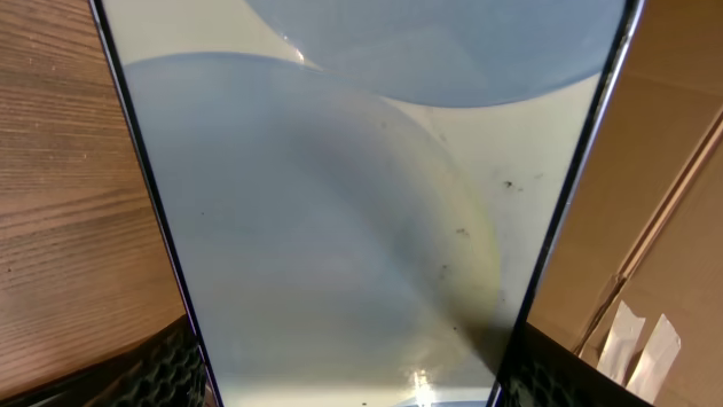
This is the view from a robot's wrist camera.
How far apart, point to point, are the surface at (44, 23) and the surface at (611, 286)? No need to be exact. Around 102 cm
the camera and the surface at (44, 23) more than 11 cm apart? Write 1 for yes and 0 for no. 1
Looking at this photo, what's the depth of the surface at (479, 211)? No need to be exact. Around 7 cm
